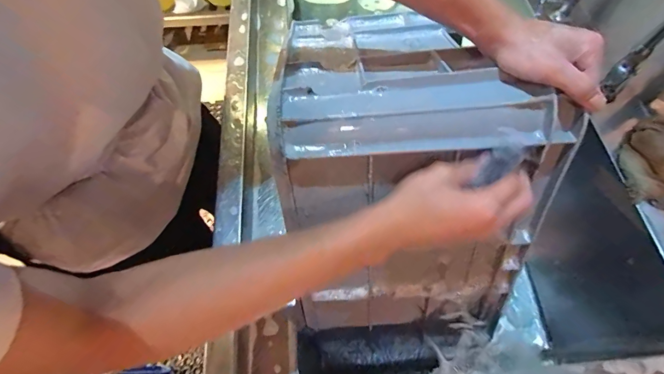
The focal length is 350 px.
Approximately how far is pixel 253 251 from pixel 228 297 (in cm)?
4.5

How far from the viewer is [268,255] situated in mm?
317

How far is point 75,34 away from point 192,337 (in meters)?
0.229

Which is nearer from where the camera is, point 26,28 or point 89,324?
point 26,28

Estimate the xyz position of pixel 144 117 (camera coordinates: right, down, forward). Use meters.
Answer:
(-0.222, -0.083, 0.415)

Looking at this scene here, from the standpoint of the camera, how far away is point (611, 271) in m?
0.581

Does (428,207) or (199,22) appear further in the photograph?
(199,22)

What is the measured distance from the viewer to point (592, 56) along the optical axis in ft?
1.036

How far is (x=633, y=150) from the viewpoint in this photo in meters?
0.536

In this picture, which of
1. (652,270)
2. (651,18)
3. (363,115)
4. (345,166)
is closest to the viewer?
(363,115)

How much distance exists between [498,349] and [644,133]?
41.1cm

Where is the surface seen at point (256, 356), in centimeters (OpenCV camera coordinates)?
(-9.4, 21.2, 43.8)

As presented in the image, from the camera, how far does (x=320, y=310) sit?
0.576 meters

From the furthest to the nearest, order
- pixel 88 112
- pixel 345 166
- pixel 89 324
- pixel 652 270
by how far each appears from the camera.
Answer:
pixel 652 270
pixel 345 166
pixel 88 112
pixel 89 324

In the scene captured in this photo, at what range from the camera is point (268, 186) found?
55.9 cm

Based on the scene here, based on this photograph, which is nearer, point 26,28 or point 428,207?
point 26,28

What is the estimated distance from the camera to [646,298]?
0.516 metres

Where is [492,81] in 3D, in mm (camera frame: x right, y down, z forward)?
(162, -106, 348)

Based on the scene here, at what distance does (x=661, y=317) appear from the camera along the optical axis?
493 mm

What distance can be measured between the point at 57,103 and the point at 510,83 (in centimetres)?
38.6

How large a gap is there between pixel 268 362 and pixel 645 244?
55.8 centimetres

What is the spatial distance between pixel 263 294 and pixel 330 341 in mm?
339

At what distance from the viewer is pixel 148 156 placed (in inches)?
16.51
